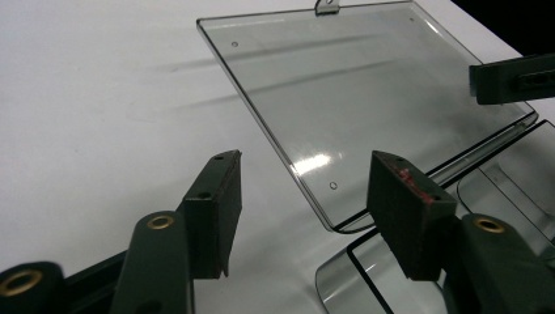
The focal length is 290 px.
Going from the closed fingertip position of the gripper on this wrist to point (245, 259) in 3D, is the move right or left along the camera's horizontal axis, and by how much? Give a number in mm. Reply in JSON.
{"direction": "left", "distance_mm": 24}

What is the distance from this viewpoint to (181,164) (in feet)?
0.487

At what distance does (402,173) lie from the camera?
0.261 feet

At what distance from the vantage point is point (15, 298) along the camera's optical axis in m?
0.049

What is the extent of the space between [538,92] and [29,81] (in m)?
0.284

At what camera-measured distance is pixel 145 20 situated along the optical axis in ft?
0.661

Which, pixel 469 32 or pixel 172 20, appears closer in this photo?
pixel 172 20

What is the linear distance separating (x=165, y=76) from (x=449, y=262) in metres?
0.175

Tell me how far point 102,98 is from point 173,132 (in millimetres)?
44

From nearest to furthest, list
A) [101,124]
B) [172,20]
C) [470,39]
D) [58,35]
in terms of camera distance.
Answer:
[101,124]
[58,35]
[172,20]
[470,39]

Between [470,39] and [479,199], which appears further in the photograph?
[470,39]

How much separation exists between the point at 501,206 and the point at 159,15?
0.910 feet

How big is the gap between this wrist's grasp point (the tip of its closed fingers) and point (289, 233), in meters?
0.043

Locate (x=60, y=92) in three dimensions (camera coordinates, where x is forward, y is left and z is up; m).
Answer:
(0.153, 0.117, 0.035)

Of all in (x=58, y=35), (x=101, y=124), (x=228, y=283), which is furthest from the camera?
(x=58, y=35)

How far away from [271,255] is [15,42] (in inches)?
7.39

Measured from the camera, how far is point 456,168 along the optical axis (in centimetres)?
13.7

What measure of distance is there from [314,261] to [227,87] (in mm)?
120

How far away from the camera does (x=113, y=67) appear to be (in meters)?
0.171

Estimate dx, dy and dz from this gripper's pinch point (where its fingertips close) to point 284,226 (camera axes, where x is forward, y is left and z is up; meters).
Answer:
(0.031, 0.006, -0.028)

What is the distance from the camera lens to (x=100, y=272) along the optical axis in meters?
0.061

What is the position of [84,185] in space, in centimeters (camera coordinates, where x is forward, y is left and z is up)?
(13.0, 8.9, -1.3)

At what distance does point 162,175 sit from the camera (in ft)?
0.467

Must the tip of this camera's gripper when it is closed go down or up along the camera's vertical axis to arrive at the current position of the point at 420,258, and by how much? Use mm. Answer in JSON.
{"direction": "down", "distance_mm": 17}

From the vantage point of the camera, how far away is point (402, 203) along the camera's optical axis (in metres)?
0.076

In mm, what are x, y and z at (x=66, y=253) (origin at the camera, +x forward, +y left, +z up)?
(114, 85, -39)

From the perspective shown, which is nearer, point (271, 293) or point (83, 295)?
point (83, 295)
